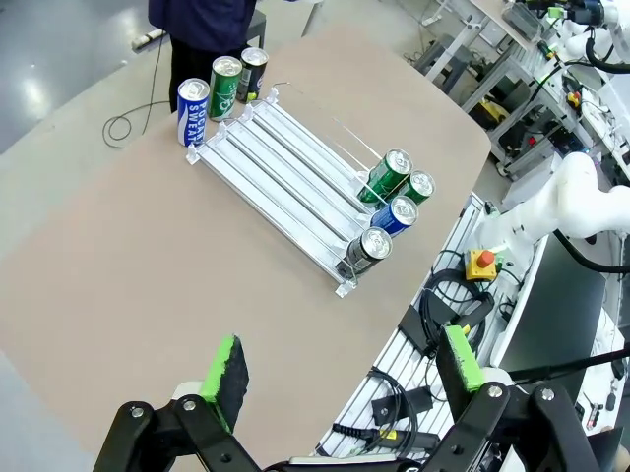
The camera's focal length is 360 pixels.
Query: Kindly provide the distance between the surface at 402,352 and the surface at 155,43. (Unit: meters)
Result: About 2.16 m
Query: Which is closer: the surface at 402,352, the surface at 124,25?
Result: The surface at 402,352
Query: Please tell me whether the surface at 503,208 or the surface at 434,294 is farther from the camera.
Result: The surface at 503,208
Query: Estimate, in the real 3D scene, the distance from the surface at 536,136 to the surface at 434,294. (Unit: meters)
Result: About 2.14 m
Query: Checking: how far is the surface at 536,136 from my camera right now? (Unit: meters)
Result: About 2.22 m
